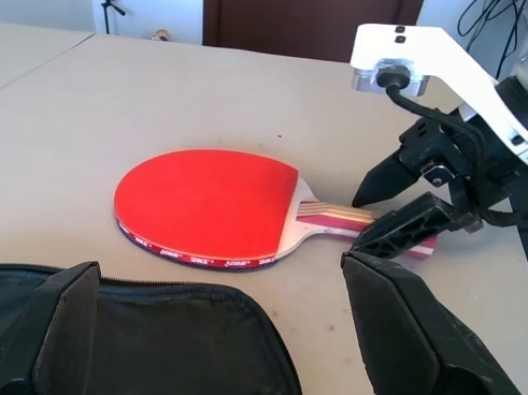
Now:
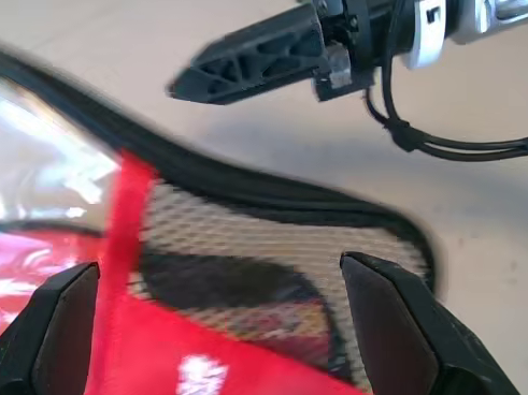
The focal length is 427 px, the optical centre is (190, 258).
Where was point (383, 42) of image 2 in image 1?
moved
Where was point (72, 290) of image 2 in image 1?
on the gripper
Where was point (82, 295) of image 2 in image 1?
on the gripper
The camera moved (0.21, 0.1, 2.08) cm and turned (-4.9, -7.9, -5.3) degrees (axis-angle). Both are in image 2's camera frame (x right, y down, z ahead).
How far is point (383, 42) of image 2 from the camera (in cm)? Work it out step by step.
Same point in image 1: it moved, so can't triangulate
Depth by eye: about 21.5 cm
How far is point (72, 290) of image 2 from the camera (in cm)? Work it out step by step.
Same point in image 1: it moves with the camera, so can't triangulate
Depth by eye: about 10.4 cm
